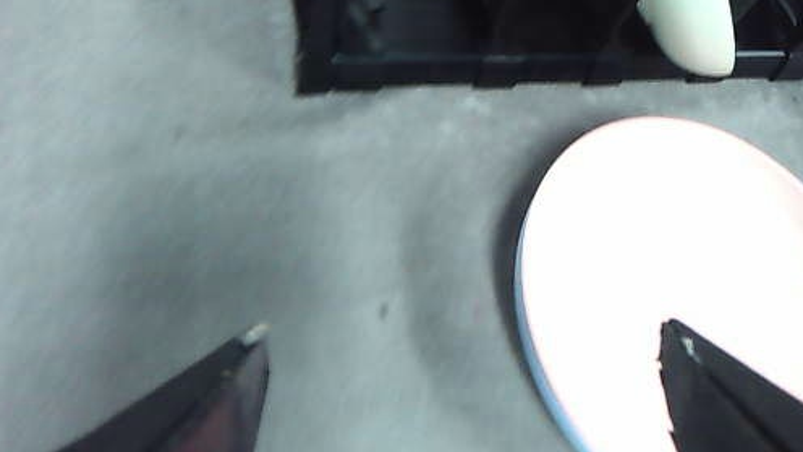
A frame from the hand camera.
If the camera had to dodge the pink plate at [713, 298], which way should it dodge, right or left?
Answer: left
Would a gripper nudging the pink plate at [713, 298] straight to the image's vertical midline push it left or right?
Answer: left
